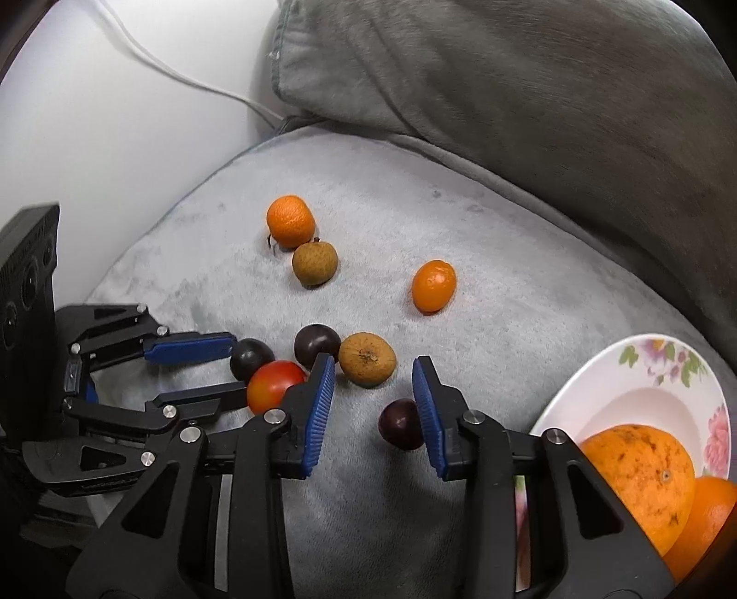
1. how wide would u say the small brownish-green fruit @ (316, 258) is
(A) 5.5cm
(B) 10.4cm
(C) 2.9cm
(C) 2.9cm
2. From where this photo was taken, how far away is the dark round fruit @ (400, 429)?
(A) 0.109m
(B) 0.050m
(A) 0.109m
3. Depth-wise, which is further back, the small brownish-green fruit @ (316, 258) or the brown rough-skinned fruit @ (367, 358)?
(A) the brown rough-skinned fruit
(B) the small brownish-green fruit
(B) the small brownish-green fruit
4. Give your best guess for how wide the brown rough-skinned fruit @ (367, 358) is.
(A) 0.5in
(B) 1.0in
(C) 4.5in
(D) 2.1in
(B) 1.0in
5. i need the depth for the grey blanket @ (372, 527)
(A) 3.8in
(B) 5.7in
(A) 3.8in
